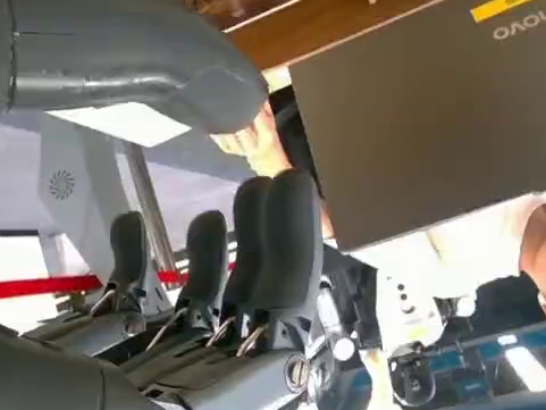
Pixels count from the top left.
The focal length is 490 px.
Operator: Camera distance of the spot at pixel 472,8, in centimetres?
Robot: 37.2 cm
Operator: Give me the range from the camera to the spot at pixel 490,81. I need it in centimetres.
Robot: 34.8 cm
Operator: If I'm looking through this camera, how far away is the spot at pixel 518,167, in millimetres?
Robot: 321 mm
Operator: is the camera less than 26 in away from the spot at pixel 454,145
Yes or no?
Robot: Yes
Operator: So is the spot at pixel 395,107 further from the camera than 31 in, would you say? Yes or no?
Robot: No
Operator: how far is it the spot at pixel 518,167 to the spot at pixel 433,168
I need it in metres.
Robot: 0.052 m
